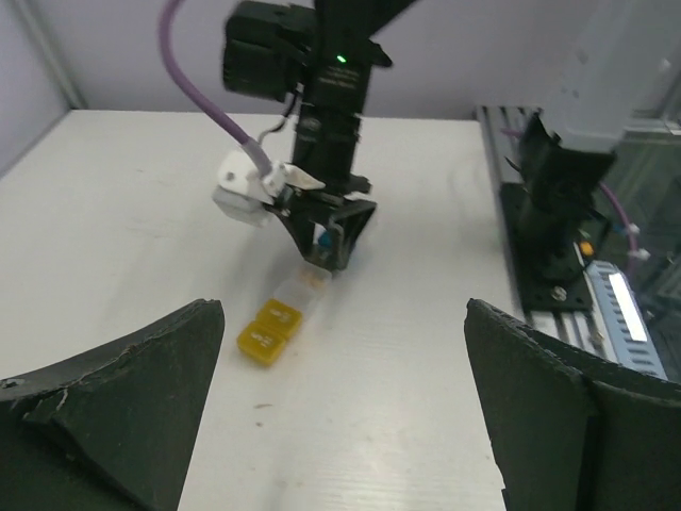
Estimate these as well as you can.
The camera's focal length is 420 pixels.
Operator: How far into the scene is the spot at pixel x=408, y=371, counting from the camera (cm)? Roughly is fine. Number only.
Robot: 39
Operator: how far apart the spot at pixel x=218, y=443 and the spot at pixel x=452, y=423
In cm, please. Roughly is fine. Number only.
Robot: 20
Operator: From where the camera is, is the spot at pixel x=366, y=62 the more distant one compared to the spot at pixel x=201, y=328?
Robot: Yep.
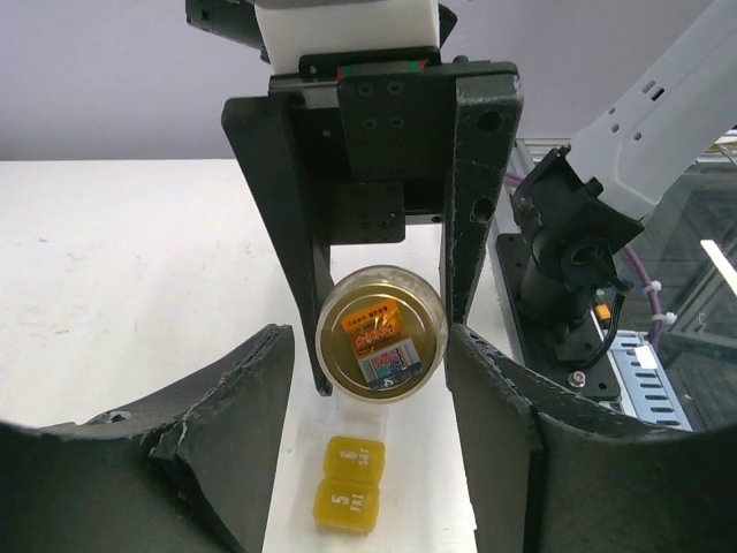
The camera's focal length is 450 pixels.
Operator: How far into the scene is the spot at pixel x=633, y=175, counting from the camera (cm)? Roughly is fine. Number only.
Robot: 29
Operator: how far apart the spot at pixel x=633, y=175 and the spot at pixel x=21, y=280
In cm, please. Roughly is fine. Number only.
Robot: 56
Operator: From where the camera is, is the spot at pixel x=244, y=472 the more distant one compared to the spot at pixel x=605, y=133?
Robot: Nope.
